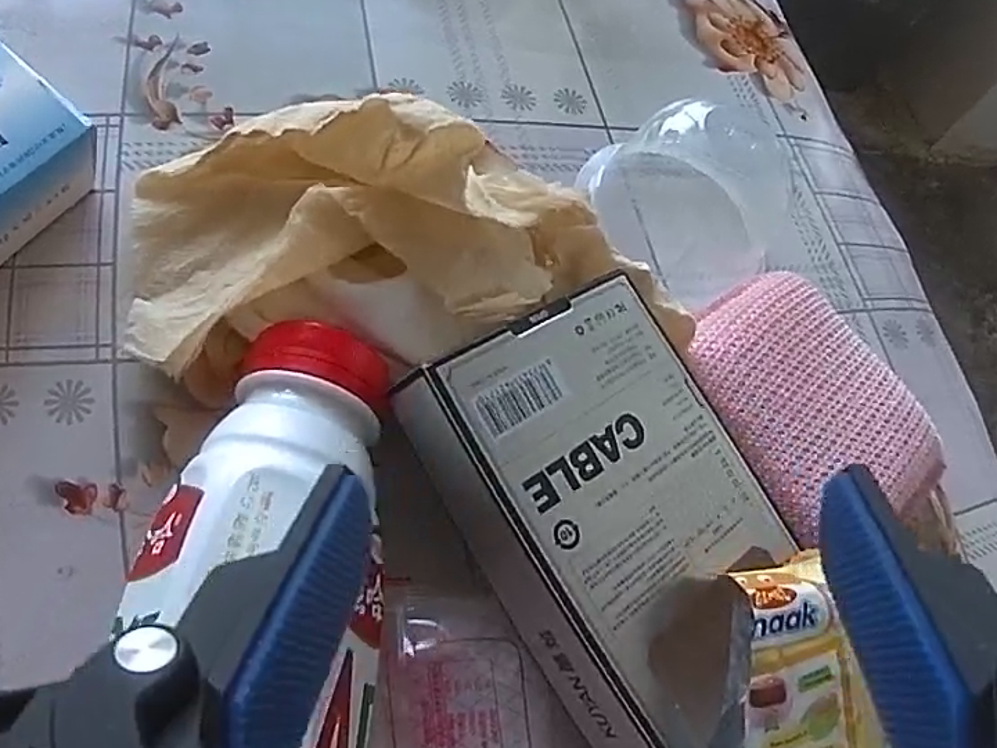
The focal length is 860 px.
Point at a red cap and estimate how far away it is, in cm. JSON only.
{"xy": [310, 348], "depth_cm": 21.3}
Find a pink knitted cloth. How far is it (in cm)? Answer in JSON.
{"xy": [810, 405], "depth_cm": 28.7}
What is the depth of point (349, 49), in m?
0.34
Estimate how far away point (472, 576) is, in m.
0.24
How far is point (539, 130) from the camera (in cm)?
35.1
